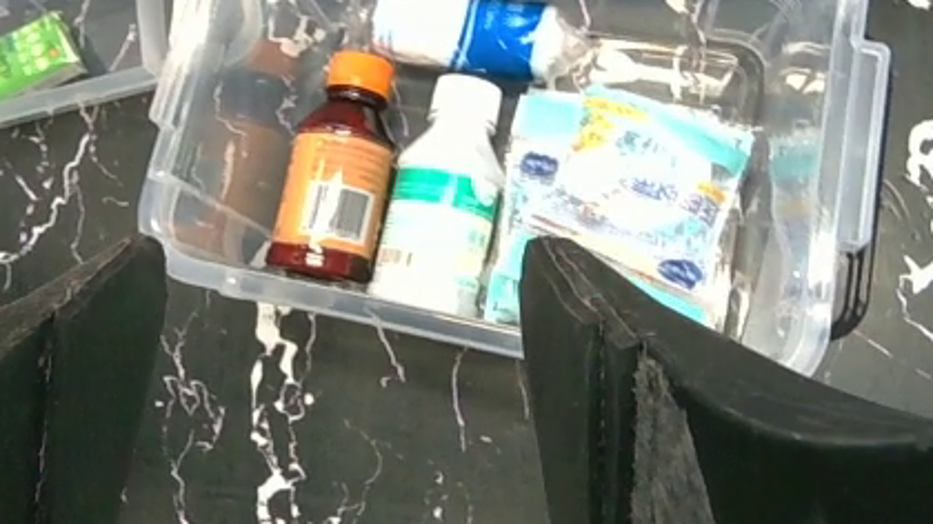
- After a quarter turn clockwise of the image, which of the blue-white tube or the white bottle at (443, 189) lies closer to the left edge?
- The white bottle
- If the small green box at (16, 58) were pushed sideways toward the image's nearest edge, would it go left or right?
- Left
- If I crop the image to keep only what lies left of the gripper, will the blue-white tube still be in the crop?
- No
